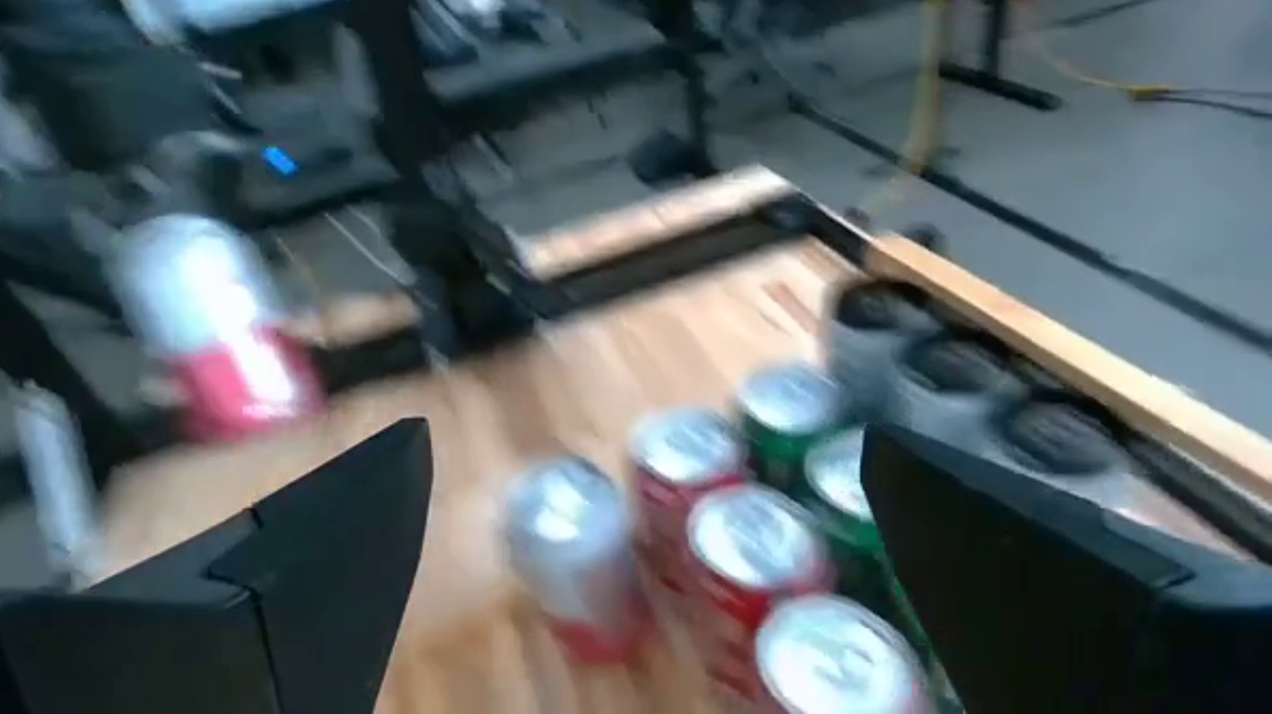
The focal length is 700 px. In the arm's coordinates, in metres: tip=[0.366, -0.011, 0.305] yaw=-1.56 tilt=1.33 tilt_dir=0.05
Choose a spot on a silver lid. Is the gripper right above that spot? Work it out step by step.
Silver lid: pixel (835, 659)
Where the gripper would land: below the image
Gap right in the image ≈ 0.047 m
Gap up in the image ≈ 0.065 m
Image right, in the arm's axes = (cos(yaw), sin(yaw)) = (cos(-1.56), sin(-1.56)) = (0.011, -1.000)
Image up, in the arm's axes = (-sin(yaw), cos(yaw)) = (1.000, 0.011)
Move = gap right × image right + gap up × image up = 0.047 × (0.011, -1.000) + 0.065 × (1.000, 0.011) = (0.066, -0.046) m
Goal = tip + move = (0.366, -0.011) + (0.066, -0.046) = (0.432, -0.057) m
Distance to move = √(0.066² + (-0.046)²) = 0.080 m
Lined up (within 0.02 m)? 0.080 ≥ 0.02, so no
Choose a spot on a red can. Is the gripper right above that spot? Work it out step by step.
Red can: pixel (760, 552)
Where the gripper would land: below the image
Gap right in the image ≈ 0.028 m
Gap up in the image ≈ 0.118 m
Image right, in the arm's axes = (cos(yaw), sin(yaw)) = (cos(-1.56), sin(-1.56)) = (0.011, -1.000)
Image up, in the arm's axes = (-sin(yaw), cos(yaw)) = (1.000, 0.011)
Move = gap right × image right + gap up × image up = 0.028 × (0.011, -1.000) + 0.118 × (1.000, 0.011) = (0.118, -0.027) m
Goal = tip + move = (0.366, -0.011) + (0.118, -0.027) = (0.484, -0.038) m
Distance to move = √(0.118² + (-0.027)²) = 0.121 m
Lined up (within 0.02 m)? 0.121 ≥ 0.02, so no
